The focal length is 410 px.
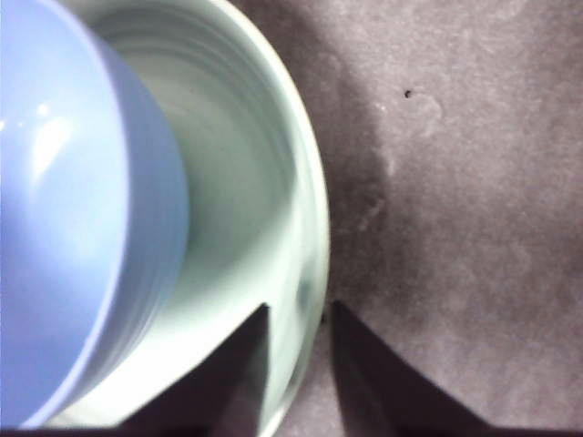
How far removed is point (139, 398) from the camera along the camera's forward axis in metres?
0.160

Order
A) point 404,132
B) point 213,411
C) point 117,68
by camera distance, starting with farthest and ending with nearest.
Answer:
point 404,132 → point 117,68 → point 213,411

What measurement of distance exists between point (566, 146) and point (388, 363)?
8.4 cm

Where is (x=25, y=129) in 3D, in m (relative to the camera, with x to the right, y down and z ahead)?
(-0.111, -0.036, 0.168)

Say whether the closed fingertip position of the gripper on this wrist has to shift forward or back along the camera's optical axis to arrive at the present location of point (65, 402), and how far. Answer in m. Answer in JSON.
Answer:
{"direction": "back", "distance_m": 0.022}

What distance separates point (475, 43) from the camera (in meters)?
0.128

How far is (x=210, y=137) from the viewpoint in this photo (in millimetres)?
154

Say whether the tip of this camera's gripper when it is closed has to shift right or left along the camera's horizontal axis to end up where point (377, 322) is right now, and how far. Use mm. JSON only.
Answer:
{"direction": "right", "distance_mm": 25}

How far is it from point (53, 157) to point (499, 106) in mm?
167

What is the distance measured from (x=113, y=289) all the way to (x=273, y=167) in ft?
0.219

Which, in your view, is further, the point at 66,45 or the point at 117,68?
the point at 66,45

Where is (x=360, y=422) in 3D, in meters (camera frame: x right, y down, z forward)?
(0.013, 0.044, 0.087)

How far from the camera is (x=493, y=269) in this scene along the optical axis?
123mm

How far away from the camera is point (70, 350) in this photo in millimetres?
148

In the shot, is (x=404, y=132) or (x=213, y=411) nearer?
(x=213, y=411)

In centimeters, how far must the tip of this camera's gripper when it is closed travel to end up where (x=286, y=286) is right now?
1.8

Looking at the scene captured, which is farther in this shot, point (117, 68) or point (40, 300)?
point (40, 300)

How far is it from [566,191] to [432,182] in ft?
0.119

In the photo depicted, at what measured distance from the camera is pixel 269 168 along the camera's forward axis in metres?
0.144

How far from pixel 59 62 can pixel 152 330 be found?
0.341ft

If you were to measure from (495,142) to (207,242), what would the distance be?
0.103 meters

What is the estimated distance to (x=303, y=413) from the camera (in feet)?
0.462

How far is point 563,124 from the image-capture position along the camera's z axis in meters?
0.119

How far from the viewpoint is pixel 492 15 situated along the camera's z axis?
127 millimetres

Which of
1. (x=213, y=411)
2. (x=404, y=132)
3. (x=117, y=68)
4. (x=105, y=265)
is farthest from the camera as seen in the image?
(x=105, y=265)

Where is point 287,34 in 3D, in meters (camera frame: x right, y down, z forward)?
(-0.004, -0.068, 0.152)

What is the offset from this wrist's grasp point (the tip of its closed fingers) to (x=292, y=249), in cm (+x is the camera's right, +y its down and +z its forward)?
(-0.3, -1.9, 1.6)
